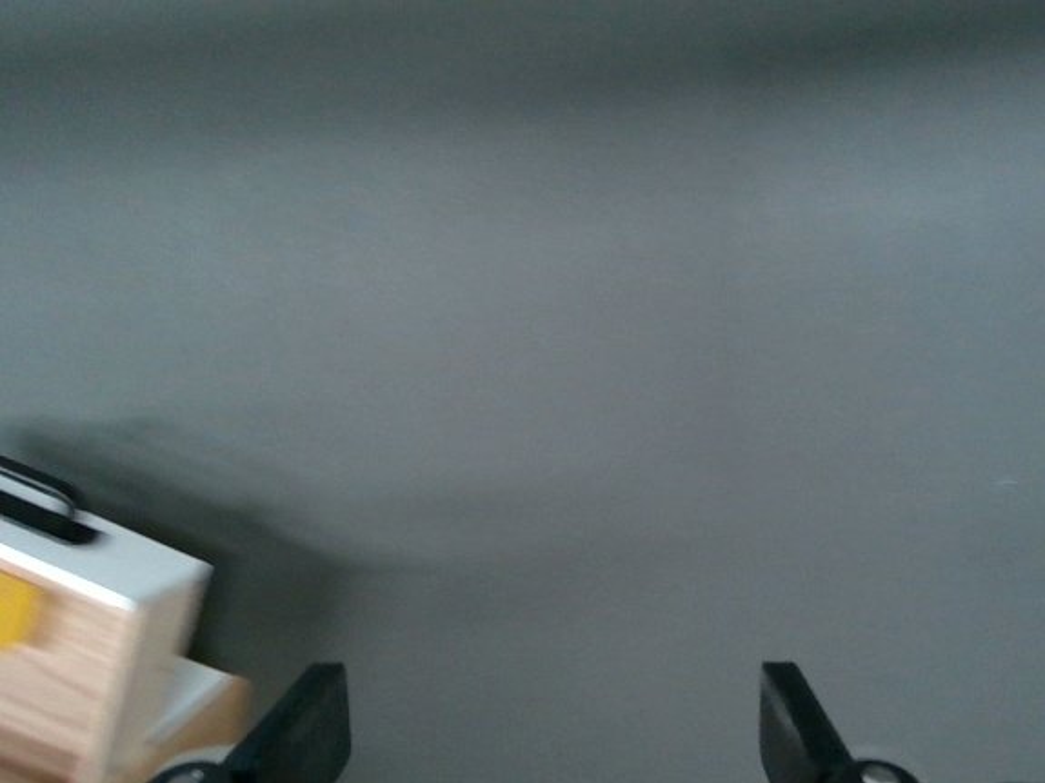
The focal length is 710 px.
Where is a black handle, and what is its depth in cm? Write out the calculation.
Pixel: (62, 525)
Opposite edges: (34, 528), (55, 478)
Span in the image = √((55 − 34)² + (528 − 478)²) = 54 px
True span ≈ 3.9 cm
Depth = focal length × true span / span in the image = 710 × 3.9 / 54 = 51.3 cm
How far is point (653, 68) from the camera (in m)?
0.513
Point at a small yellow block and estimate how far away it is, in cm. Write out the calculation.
Pixel: (19, 594)
Opposite edges: (20, 580), (20, 640)
Span in the image = 640 − 580 = 60 px
True span ≈ 5.0 cm
Depth = focal length × true span / span in the image = 710 × 5.0 / 60 = 59.2 cm
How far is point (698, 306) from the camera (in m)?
0.546
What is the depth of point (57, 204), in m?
0.597
